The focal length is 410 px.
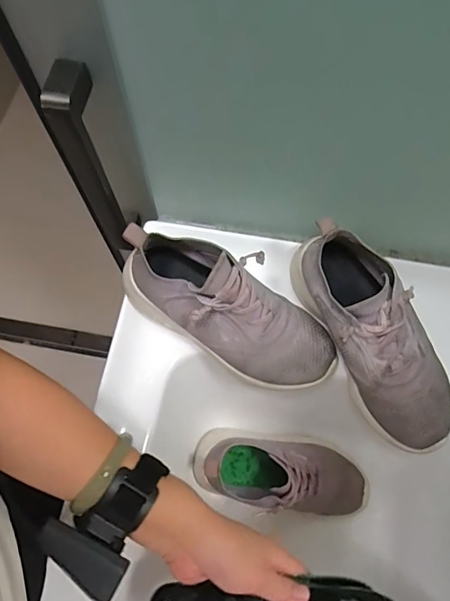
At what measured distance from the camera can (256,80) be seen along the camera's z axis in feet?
1.274

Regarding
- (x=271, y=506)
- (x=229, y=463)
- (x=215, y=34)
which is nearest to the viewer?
(x=215, y=34)

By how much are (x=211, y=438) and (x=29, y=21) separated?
1.445 ft

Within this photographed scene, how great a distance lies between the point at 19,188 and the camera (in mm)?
1471

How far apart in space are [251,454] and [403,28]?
1.546 feet

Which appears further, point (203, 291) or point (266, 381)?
point (266, 381)

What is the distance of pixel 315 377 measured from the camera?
404 mm

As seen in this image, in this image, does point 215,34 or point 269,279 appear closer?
point 215,34

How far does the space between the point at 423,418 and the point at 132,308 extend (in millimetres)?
303

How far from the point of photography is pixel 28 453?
11.72 inches

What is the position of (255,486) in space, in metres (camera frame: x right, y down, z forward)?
(0.036, 0.221, 0.493)

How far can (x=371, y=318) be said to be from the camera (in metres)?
0.365

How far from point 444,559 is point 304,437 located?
18.0 cm

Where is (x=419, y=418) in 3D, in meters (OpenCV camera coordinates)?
(0.178, 0.108, 0.378)

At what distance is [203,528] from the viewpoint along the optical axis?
319 mm

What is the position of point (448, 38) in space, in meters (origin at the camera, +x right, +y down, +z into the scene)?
(0.212, -0.248, 0.392)

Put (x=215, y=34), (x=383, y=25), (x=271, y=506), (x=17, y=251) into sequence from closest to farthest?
(x=215, y=34), (x=383, y=25), (x=271, y=506), (x=17, y=251)

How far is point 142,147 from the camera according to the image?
41.7 cm

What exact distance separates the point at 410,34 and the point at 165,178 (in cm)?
27.2

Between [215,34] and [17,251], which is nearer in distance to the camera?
[215,34]

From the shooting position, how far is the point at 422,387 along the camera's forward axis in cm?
38.4

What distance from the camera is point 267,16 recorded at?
1.094ft

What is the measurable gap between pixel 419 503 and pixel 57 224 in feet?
4.710
